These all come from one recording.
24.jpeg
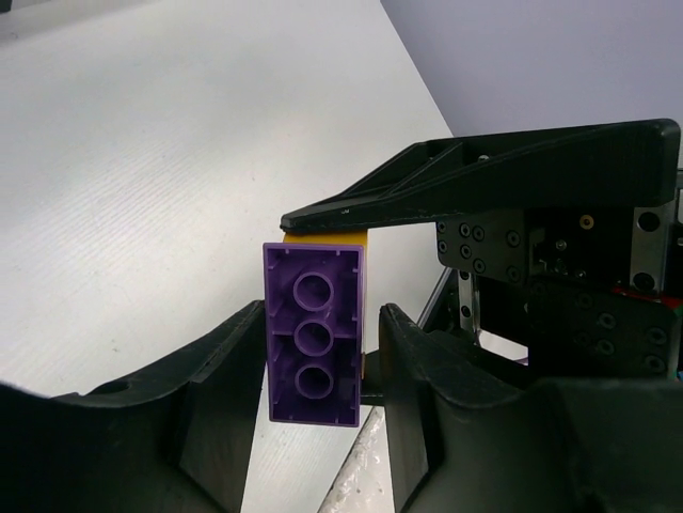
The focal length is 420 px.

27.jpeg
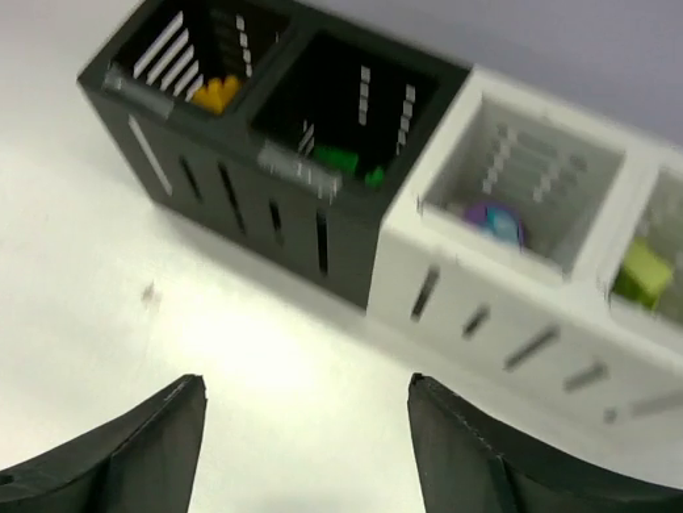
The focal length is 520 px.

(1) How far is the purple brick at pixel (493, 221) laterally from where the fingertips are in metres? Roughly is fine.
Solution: right: 0.12 m
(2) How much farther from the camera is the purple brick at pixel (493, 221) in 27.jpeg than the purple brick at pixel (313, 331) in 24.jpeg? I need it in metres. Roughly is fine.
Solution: 0.17 m
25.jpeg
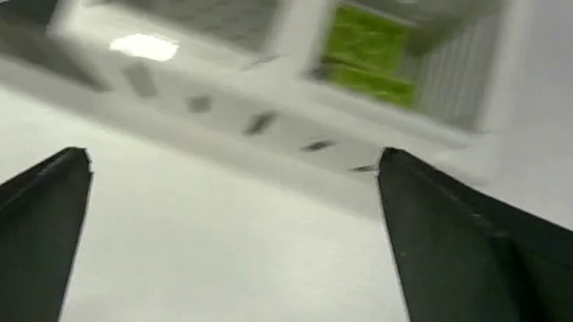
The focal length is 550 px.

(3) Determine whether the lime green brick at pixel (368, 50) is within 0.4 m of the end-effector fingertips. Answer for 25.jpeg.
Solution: yes
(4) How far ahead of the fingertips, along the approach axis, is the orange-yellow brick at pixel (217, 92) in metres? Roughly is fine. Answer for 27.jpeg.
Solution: 0.26 m
